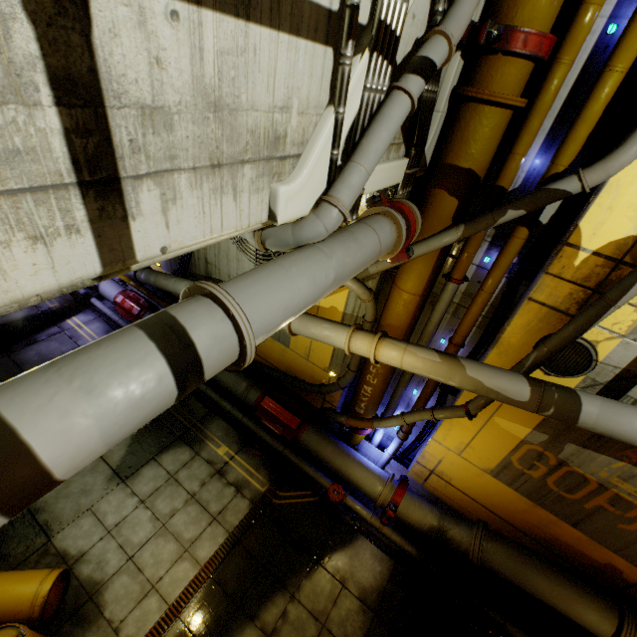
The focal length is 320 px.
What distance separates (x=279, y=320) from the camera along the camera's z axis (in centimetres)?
225

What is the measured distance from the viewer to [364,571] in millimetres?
6887

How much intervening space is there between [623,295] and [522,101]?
2.75 m

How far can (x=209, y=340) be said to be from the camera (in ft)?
5.89

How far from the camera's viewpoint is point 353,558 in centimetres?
704

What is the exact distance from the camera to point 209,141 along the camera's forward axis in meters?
1.82

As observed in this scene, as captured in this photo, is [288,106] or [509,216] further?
[509,216]

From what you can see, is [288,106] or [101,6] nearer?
[101,6]

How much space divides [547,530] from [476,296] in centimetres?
546

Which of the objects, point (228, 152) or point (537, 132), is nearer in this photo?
point (228, 152)

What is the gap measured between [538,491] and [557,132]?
652 centimetres

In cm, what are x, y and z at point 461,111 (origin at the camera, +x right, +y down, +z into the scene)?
(194, -281, 433)

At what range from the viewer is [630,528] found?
18.8 ft

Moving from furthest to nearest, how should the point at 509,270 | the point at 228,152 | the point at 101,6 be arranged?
the point at 509,270 → the point at 228,152 → the point at 101,6

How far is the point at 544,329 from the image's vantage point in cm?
511

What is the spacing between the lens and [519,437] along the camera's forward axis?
620 cm

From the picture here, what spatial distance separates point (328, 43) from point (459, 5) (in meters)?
1.78

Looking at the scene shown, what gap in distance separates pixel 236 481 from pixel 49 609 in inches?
144

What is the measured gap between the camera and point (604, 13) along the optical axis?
12.1ft

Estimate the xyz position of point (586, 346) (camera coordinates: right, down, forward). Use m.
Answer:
(4.05, 0.43, 4.80)

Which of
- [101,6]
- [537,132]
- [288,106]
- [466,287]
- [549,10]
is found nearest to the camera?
[101,6]

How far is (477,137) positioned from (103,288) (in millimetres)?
12725

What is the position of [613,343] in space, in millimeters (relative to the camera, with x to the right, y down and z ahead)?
(4325, 372, 4668)
